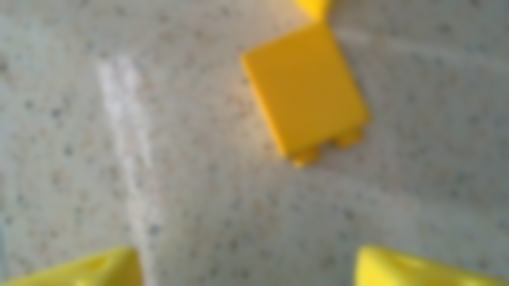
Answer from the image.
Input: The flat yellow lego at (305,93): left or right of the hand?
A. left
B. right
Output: B
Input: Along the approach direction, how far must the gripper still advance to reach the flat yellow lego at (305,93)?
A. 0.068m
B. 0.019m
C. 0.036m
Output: C
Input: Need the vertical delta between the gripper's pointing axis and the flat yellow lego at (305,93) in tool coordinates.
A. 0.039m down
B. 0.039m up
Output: B
